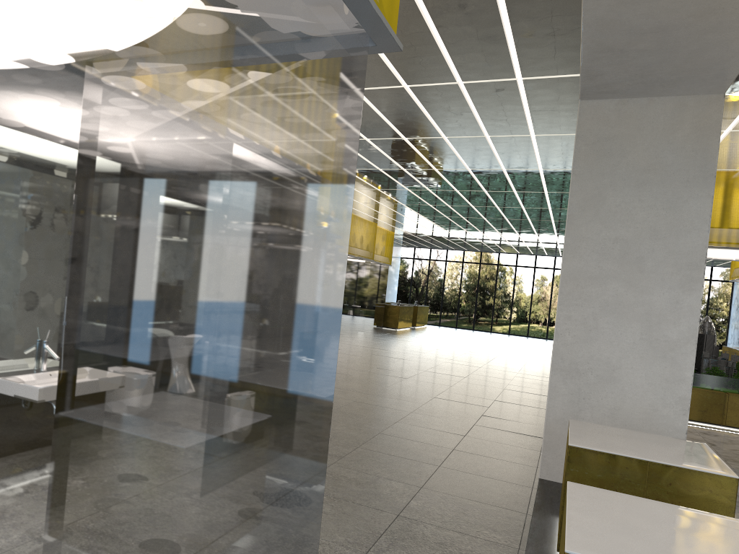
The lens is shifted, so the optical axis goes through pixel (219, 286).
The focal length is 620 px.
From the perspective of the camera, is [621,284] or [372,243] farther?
[372,243]

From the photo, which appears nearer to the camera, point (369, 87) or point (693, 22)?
point (693, 22)

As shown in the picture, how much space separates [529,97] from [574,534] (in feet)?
28.8

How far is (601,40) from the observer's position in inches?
261

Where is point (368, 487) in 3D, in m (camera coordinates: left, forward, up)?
(-1.83, 7.62, -2.49)

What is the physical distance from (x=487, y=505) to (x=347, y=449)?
7.56 feet

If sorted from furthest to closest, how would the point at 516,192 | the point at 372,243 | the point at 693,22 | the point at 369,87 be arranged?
the point at 372,243
the point at 516,192
the point at 369,87
the point at 693,22

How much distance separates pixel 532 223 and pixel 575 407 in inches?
805

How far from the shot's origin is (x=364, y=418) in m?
11.5

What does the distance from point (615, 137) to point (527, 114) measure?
3.26m

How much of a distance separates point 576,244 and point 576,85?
276 cm

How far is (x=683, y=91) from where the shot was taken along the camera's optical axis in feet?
25.9

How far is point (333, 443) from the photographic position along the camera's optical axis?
9.49 m

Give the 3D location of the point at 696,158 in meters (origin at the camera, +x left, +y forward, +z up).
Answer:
(-6.17, 7.96, 1.66)

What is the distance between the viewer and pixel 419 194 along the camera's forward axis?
2175cm

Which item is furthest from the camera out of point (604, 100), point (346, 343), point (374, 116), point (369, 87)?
point (346, 343)

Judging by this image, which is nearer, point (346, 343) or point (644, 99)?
point (644, 99)

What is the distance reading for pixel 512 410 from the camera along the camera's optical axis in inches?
548

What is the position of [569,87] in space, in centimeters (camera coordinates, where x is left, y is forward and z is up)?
(-551, 968, 313)

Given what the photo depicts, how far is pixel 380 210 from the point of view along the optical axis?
27242 mm

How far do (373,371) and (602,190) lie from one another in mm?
10366

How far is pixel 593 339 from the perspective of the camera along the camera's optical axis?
847cm

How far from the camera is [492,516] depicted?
7034mm
